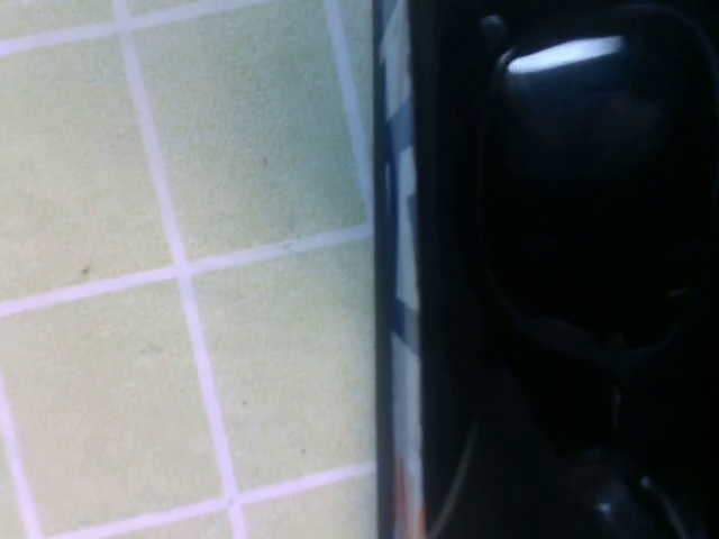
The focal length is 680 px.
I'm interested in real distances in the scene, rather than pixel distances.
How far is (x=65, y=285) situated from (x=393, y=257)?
0.066 m

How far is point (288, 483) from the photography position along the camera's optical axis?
0.143 m

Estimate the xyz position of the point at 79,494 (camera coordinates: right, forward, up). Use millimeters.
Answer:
(-57, 140, -43)

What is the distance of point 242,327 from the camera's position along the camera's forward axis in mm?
141

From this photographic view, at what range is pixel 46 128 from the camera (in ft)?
0.443

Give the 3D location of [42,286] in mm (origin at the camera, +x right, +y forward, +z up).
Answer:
(-63, 137, -1)

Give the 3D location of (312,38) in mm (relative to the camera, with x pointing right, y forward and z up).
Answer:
(-9, 138, 49)

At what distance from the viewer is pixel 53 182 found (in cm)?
13.6

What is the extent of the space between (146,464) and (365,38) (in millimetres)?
98

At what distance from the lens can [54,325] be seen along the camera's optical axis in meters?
0.138

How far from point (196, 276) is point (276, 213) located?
21 mm

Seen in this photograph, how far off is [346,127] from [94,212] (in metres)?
0.053

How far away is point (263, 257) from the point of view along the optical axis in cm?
14.0

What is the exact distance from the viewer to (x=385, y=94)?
134 mm

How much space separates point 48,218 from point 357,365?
69mm

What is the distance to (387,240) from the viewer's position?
0.450 ft

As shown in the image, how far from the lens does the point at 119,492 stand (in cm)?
14.1

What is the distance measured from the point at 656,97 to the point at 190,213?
92 mm
